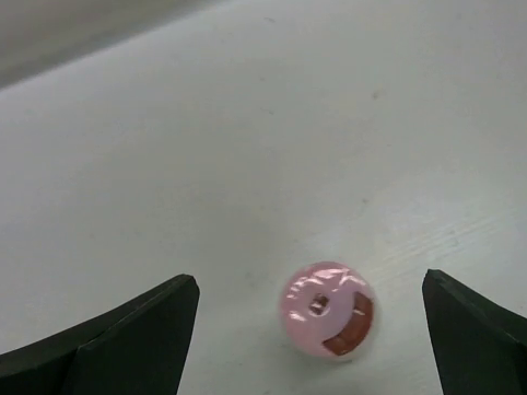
Question: Edge to edge, how wide is the pink-capped jar? Round it.
Answer: I'd say 5cm.

